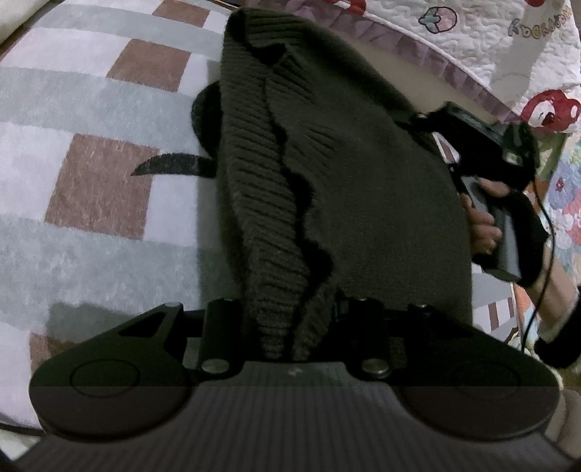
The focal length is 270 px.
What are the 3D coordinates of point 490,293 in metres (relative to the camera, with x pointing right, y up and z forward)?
(0.437, -0.144, 0.465)

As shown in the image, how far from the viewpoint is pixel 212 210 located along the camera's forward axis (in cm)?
18.9

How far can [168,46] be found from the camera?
215 millimetres

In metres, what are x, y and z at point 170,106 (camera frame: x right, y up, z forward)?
(-0.101, 0.103, 0.197)

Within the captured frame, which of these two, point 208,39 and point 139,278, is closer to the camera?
point 139,278

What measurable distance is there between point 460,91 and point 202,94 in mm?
532

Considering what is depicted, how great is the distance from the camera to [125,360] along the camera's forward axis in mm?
56

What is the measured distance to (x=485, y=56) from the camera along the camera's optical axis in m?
0.355

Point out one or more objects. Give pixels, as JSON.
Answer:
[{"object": "dark olive knit sweater", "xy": [363, 188]}]

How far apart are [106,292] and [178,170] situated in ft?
0.326

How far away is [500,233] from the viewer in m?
0.226

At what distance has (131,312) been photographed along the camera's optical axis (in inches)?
5.36

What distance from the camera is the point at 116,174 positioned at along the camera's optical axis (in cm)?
15.6

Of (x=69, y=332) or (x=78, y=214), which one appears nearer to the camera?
(x=69, y=332)

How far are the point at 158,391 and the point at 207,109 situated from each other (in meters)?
0.223

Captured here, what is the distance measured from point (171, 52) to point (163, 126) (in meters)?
0.106

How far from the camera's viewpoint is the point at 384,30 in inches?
13.79

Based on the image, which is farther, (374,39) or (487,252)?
(374,39)
